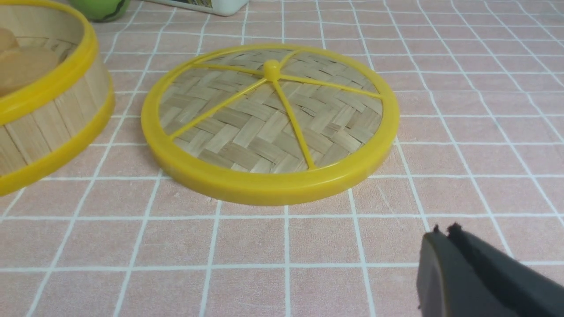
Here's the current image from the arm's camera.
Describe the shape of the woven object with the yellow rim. It is a round, flat disc with a small knob in the middle.
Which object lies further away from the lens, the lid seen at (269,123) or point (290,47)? point (290,47)
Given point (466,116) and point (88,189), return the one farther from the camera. point (466,116)
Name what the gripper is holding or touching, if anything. Nothing visible
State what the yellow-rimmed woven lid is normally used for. Covering a basket
